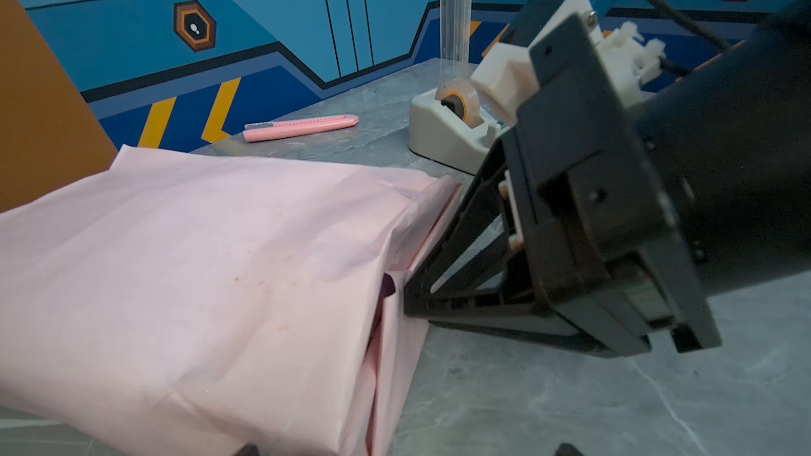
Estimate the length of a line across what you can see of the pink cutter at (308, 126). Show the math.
Real size ≈ 14.0 cm
Opposite edges: (242, 133), (357, 122)
Size in pixels = √((357 − 242)² + (133 − 122)²) = 116 px
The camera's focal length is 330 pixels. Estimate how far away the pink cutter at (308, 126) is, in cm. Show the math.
Distance = focal length × real size / size in pixels = 330 × 14.0 / 116 = 39.8 cm
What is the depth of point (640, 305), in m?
0.080
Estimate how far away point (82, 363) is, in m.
0.109
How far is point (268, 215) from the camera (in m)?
0.157
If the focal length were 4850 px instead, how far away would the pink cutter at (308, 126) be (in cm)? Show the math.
Distance = focal length × real size / size in pixels = 4850 × 14.0 / 116 = 585.3 cm
